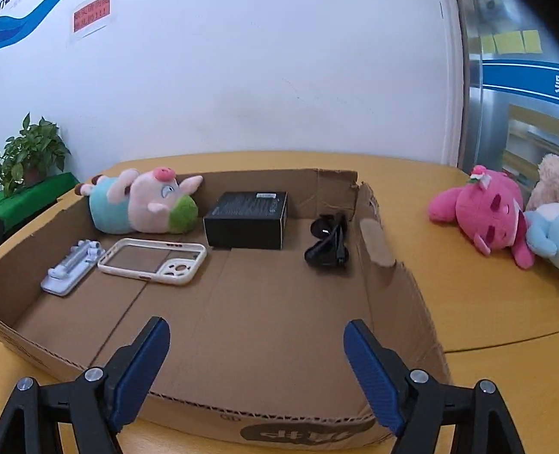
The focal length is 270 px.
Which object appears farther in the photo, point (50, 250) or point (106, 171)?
point (106, 171)

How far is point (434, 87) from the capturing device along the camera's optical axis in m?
0.735

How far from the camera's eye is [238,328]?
9.10 inches

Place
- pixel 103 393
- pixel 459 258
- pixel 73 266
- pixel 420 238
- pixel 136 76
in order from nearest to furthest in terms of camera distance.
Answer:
pixel 103 393 → pixel 73 266 → pixel 459 258 → pixel 420 238 → pixel 136 76

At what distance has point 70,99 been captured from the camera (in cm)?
82.8

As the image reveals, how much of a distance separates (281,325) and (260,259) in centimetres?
10.9

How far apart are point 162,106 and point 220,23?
1.261 ft

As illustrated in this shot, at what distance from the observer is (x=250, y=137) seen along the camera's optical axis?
896 mm

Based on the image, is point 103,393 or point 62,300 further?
point 62,300

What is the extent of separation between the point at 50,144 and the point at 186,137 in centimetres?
68.9

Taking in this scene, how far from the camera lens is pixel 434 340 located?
0.127 metres

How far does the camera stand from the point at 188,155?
0.916 metres

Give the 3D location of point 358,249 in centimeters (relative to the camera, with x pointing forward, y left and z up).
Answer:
(34.1, -10.4, -2.8)

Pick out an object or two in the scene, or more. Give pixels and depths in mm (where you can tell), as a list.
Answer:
- black carton (248,220): 328 mm
- clear phone case (152,260)
- pink plush toy (477,211): 329 mm
- grey phone stand (70,270): 275 mm
- wooden table (513,336)
- shallow cardboard box (297,427): 101 mm

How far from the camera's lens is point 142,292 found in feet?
0.885

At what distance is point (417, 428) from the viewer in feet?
0.154

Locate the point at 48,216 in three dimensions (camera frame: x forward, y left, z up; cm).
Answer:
(50.6, 60.6, 4.3)

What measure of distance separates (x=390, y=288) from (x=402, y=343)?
0.177 ft
